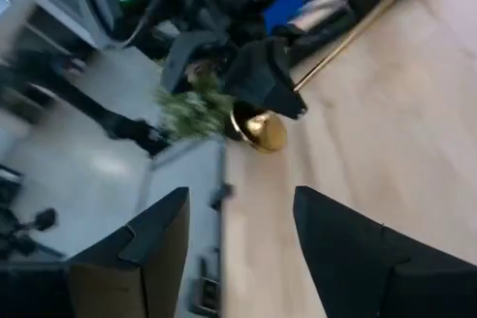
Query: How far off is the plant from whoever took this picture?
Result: About 53.5 cm.
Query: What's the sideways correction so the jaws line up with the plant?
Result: Left 3.4 cm.
